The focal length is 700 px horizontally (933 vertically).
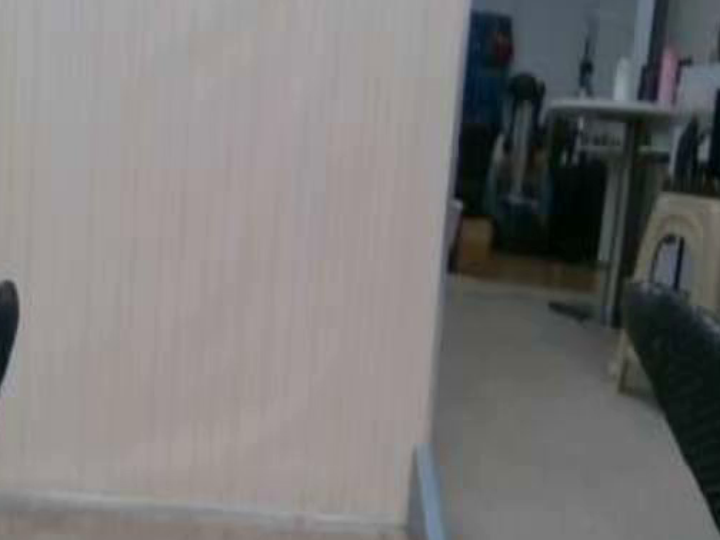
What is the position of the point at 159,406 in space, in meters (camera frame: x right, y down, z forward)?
(-0.318, 0.161, 1.072)

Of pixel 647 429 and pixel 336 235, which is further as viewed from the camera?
pixel 647 429

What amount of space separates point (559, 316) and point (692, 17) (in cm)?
340.3

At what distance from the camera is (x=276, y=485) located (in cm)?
113.2

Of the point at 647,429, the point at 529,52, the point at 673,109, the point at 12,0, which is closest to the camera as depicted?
the point at 12,0

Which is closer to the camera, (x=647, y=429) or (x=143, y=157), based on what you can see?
(x=143, y=157)

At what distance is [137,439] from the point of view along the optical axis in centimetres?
107.4

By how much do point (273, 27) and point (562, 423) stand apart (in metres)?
1.173

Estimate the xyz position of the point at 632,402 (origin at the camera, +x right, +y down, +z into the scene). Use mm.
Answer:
(756, 280, 2114)

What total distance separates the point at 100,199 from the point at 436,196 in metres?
0.509

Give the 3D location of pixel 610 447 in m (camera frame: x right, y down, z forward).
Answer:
(0.565, 0.306, 1.708)

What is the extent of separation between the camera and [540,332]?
2881 mm

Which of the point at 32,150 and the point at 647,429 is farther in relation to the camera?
the point at 647,429

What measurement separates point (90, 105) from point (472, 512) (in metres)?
0.824

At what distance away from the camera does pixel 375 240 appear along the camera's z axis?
109.5cm

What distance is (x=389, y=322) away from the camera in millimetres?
1122

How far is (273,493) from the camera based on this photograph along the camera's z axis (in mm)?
1133

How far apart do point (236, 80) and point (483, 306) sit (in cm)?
240.4

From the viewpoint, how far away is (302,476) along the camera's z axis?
1137mm

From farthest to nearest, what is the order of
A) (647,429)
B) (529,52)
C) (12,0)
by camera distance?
(529,52) → (647,429) → (12,0)

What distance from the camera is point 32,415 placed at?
103.5 centimetres

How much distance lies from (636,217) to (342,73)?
301.8cm

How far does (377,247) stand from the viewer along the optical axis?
109.8 centimetres
